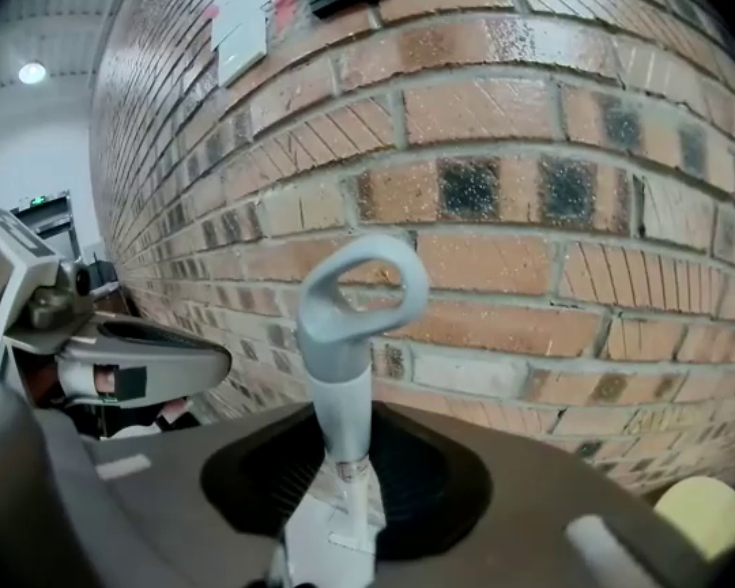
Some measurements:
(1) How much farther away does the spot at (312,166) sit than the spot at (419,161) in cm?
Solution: 3.6
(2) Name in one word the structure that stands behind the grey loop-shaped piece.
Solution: Wall
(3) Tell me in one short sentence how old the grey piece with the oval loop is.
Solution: I can't tell its age from the photo.
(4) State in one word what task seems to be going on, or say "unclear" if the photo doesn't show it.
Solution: Unclear
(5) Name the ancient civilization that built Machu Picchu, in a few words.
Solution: The Inca
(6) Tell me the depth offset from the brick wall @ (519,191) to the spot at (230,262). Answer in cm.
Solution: 16.6
